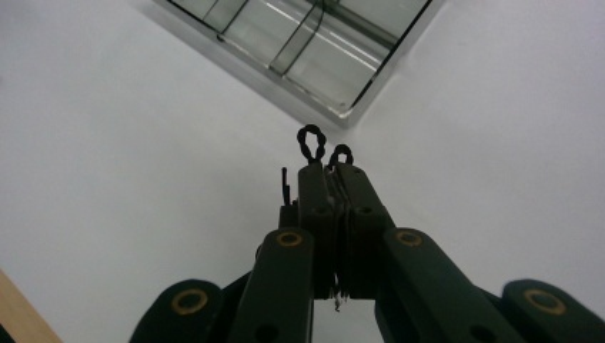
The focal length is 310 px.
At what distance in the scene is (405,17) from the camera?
0.20 m

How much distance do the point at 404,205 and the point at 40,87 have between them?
29.5cm

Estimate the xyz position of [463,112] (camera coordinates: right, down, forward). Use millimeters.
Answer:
(101, -37, 194)

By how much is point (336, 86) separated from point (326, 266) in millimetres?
154

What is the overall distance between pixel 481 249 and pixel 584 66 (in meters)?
0.13

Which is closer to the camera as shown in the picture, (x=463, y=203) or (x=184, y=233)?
(x=463, y=203)

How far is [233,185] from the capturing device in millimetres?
215

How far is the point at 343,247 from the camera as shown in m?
0.08

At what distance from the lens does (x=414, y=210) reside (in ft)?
0.63

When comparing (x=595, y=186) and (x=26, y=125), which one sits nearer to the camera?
(x=595, y=186)

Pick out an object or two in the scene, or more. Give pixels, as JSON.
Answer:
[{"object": "small black twisted wire tie", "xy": [311, 143]}]

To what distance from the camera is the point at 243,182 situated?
21.4cm

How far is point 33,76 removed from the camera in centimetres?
25.2

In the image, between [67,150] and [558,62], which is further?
[67,150]

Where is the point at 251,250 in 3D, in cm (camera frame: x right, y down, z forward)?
(-3.4, 5.4, 20.9)

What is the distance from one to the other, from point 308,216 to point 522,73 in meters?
0.19

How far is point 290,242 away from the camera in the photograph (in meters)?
0.07

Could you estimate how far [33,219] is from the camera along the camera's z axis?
240 millimetres
